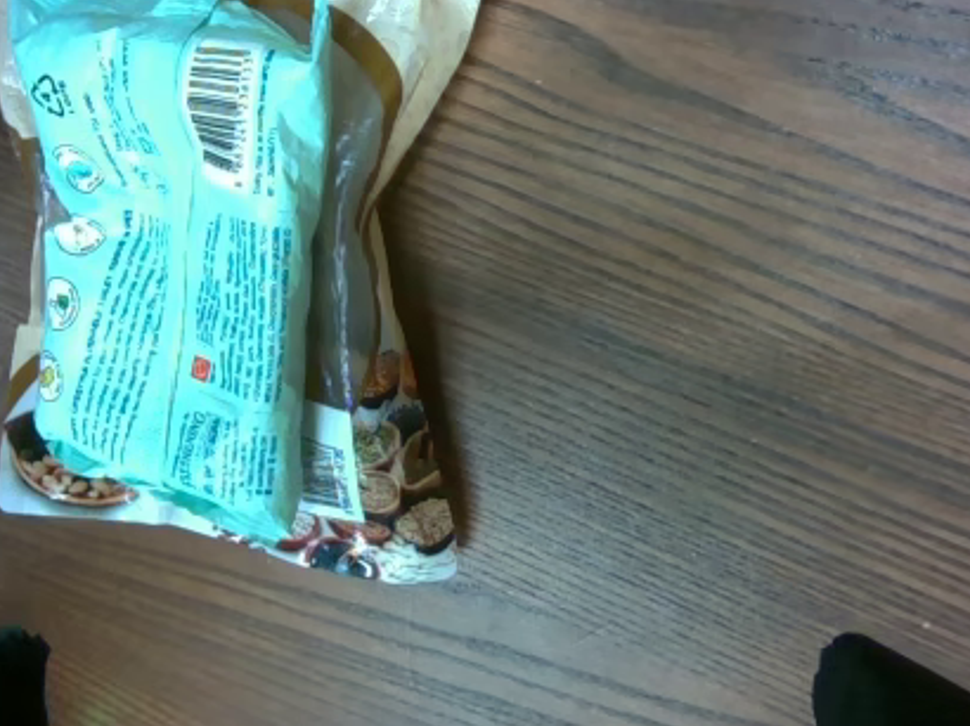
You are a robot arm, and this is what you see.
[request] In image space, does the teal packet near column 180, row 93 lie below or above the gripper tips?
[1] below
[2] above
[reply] 2
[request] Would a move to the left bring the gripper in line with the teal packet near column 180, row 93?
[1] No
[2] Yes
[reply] 2
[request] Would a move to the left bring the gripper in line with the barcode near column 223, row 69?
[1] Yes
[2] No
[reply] 1
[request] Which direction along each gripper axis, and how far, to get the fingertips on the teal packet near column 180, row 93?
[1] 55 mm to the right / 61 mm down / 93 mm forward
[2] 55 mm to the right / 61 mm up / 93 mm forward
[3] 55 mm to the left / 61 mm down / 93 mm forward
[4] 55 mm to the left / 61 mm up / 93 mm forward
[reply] 4
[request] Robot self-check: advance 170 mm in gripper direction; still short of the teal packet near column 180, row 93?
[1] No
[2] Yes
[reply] 1
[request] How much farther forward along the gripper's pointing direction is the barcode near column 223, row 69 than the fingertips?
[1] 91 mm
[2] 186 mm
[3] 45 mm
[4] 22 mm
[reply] 1
